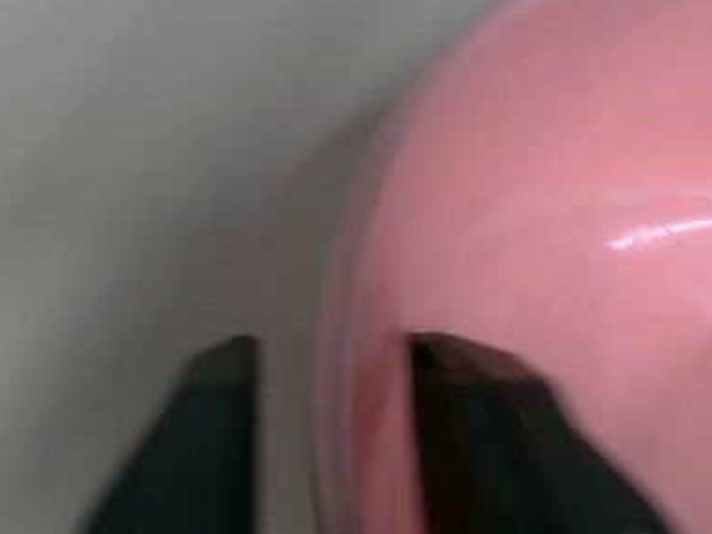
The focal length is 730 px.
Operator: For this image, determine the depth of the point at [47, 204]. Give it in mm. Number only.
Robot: 130
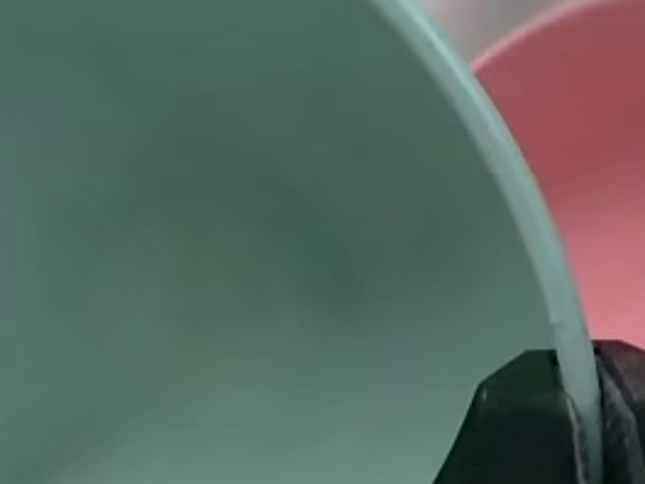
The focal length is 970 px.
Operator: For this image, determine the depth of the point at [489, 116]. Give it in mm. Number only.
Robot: 75
